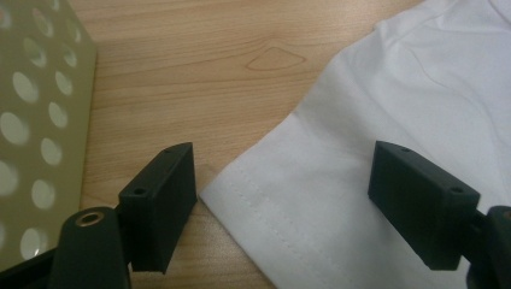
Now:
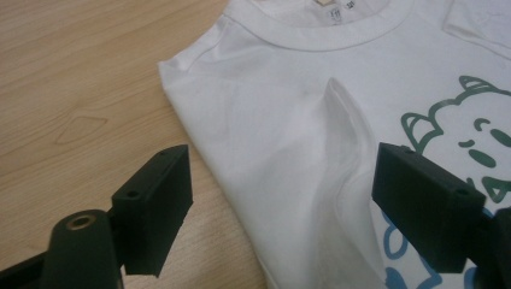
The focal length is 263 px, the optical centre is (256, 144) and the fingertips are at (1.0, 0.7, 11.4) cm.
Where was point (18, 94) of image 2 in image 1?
[214, 10]
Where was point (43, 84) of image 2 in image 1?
[240, 7]
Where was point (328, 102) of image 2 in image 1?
out of view
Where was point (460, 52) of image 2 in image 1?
out of view
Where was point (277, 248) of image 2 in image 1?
out of view
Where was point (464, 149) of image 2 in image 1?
out of view
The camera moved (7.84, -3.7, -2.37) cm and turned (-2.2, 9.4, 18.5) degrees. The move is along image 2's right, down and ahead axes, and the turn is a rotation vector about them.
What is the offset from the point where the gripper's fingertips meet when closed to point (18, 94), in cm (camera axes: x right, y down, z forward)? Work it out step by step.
Same point in image 1: (214, 10)
Lens distortion: small
Without the rotation = (214, 10) rotated by (2.2, -9.4, -18.5) degrees = (121, 18)
Shift in x = 121 - 18 = 103 px
Pixels from centre = 121 - 256 = -135 px
Depth = (focal length × move right - pixels from centre × move ahead) / shift = (263 × 7.84 - (-135) × (-2.37)) / 103 = (2061.92 - 319.95) / 103 = 1741.97 / 103 = 16.9 cm
Right of the camera ≈ -15.5 cm
Down from the camera ≈ -3.3 cm
Offset = (right, down, depth) - fingertips = (-15.5, -3.3, 16.9) - (1.0, 0.7, 11.4) = (-16.5, -4.0, 5.5) cm
If I closed now, would that point be between the fingertips? no
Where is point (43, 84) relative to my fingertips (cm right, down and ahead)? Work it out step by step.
Same point in image 1: (240, 7)
Lens distortion: small
Without the rotation = (240, 7) rotated by (2.2, -9.4, -18.5) degrees = (148, 9)
Shift in x = 148 - 43 = 105 px
Pixels from centre = 148 - 256 = -108 px
Depth = (focal length × move right - pixels from centre × move ahead) / shift = (263 × 7.84 - (-108) × (-2.37)) / 105 = (2061.92 - 255.96) / 105 = 1805.96 / 105 = 17.2 cm
Right of the camera ≈ -14.1 cm
Down from the camera ≈ -3.9 cm
Offset = (right, down, depth) - fingertips = (-14.1, -3.9, 17.2) - (1.0, 0.7, 11.4) = (-15.1, -4.6, 5.8) cm
If I closed now, would that point be between the fingertips? no
